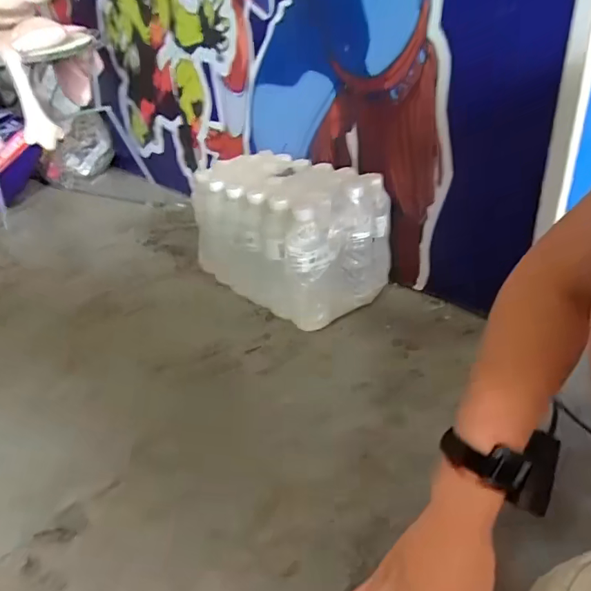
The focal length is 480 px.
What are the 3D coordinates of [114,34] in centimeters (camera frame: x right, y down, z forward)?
(-60.8, -87.5, 162.0)

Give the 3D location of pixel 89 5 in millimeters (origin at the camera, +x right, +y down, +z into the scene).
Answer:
(-754, -1060, 1768)

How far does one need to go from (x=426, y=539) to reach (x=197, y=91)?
118.7cm

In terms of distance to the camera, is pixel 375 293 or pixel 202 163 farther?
pixel 202 163

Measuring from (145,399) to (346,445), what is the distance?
30.5 cm

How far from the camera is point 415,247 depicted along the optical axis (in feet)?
2.93

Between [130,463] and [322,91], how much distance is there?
72.6cm

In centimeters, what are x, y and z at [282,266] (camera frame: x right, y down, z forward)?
(-2.3, -4.9, 81.8)

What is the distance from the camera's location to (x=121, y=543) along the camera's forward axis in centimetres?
52.7

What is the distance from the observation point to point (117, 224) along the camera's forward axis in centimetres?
143.0

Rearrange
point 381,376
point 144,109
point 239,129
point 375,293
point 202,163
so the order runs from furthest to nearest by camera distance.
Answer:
point 144,109 → point 202,163 → point 239,129 → point 375,293 → point 381,376

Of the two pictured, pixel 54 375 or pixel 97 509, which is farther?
pixel 54 375

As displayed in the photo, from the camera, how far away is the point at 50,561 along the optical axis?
520 millimetres

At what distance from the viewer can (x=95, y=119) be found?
1723 millimetres

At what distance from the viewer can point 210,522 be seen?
1.764 ft

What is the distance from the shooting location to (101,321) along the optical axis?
3.006 ft

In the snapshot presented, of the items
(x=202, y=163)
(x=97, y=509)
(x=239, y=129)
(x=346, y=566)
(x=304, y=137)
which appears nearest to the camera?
(x=346, y=566)

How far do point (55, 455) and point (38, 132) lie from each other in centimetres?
75.5

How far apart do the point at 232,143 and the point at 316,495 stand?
3.033ft

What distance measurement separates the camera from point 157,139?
1561 millimetres

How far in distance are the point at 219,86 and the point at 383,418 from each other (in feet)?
3.08

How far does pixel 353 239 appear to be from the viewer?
2.670 ft
